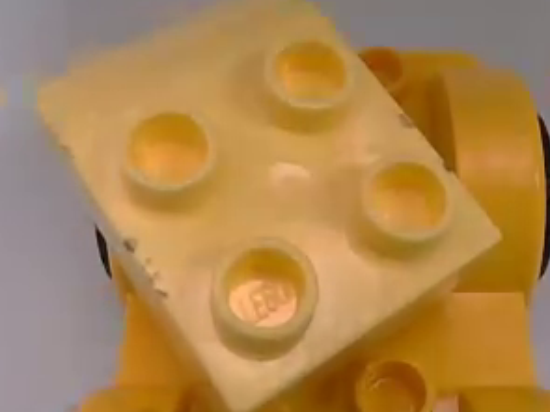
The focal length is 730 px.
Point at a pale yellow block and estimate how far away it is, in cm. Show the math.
Location: (267, 215)
Edges: (125, 267), (384, 88)
Span in pixels = sqrt((384 - 125)^2 + (267 - 88)^2) = 315 px
Real span: about 3.3 cm
Depth = focal length * real span / span in pixels = 730 * 3.3 / 315 = 7.6 cm
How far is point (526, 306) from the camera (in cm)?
9.6
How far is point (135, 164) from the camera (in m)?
0.072
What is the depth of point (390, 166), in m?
0.073
